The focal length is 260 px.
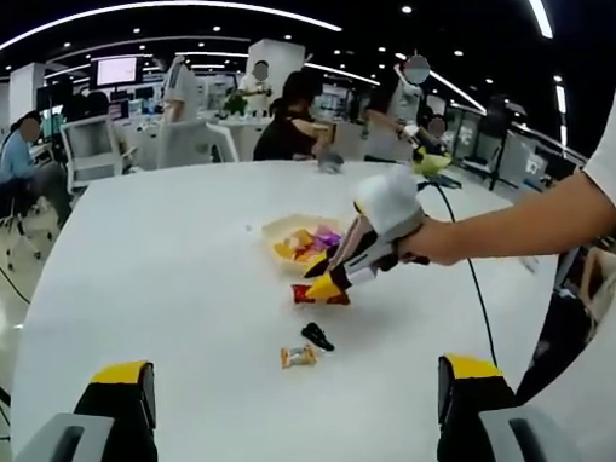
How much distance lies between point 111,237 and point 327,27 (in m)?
4.857

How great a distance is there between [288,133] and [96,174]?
1.402 meters

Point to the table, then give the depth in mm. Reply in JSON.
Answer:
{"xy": [188, 260], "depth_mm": 437}

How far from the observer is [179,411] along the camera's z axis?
20.0 cm

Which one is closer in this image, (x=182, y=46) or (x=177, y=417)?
(x=177, y=417)

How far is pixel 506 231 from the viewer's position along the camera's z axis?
0.251 metres

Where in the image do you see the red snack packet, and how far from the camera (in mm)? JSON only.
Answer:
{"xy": [298, 293], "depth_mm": 361}

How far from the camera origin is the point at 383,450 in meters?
0.192

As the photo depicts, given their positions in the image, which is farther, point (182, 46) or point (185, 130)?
point (182, 46)

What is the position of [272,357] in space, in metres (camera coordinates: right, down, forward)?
(-0.043, 0.159, 0.293)

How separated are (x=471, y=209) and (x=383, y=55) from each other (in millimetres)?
5246

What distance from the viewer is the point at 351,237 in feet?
1.069

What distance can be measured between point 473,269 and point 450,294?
0.170 m

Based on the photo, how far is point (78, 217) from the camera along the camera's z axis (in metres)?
0.505

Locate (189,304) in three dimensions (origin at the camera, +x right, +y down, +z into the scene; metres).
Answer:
(-0.177, 0.109, 0.345)

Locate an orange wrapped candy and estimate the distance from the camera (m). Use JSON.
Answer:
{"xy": [297, 357], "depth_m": 0.290}

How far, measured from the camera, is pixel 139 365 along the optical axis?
0.265 ft

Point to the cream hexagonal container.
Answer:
(287, 234)

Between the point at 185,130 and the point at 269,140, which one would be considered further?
the point at 185,130

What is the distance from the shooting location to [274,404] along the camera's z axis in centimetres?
23.5

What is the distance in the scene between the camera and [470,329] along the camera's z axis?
1.205 ft
